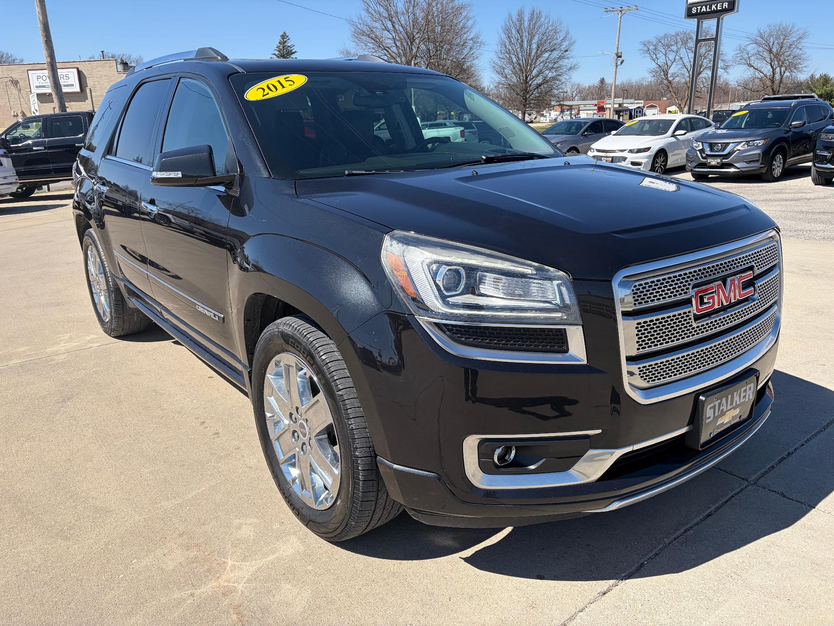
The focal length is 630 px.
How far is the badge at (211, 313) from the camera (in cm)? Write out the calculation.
Edges: (195, 304), (224, 320)
True span ≈ 13.8 cm
Span in the image = √((224 - 195)² + (320 - 304)²) = 33 px
Depth = focal length · true span / span in the image = 630 · 13.8 / 33 = 263.5 cm
